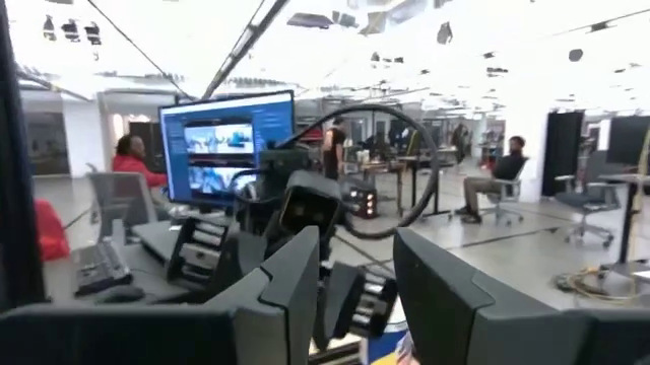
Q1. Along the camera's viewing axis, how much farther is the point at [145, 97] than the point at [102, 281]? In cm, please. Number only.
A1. 392

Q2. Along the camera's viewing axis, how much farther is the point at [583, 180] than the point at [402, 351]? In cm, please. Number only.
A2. 401

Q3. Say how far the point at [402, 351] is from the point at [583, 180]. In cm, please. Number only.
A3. 536

